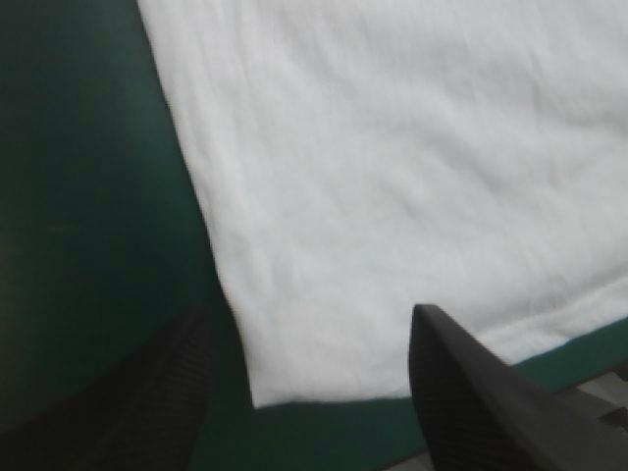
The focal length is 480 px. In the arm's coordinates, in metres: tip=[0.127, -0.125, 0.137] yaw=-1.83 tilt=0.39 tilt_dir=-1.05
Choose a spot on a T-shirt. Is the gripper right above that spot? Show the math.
T-shirt: at (392, 177)
Spot straight below the gripper: (266, 282)
Offset right in the image ≈ 0.052 m
Offset up in the image ≈ 0.038 m
Image right, in the arm's axes = (cos(yaw), sin(yaw)) = (cos(-1.83), sin(-1.83)) = (-0.256, -0.967)
Image up, in the arm's axes = (-sin(yaw), cos(yaw)) = (0.967, -0.256)
Move = offset right × image right + offset up × image up = 0.052 × (-0.256, -0.967) + 0.038 × (0.967, -0.256) = (0.023, -0.060) m
Target = tip + move = (0.127, -0.125) + (0.023, -0.060) = (0.150, -0.185) m
Distance to move = √(0.023² + (-0.060)²) = 0.064 m
Lined up (within 0.02 m)? 0.064 ≥ 0.02, so no
